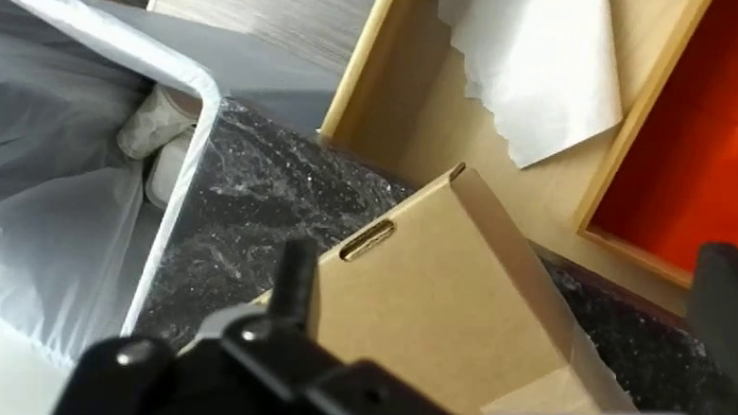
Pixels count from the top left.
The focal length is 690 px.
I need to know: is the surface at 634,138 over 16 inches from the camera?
yes

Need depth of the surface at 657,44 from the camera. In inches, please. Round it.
Seen from the camera, the surface at 657,44 lies at a depth of 22 inches.

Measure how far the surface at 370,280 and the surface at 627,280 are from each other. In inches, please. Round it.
The actual distance between the surface at 370,280 and the surface at 627,280 is close to 11 inches.

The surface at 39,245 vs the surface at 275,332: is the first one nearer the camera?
no

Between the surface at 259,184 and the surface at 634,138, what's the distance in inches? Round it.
From the surface at 259,184 to the surface at 634,138 it is 11 inches.

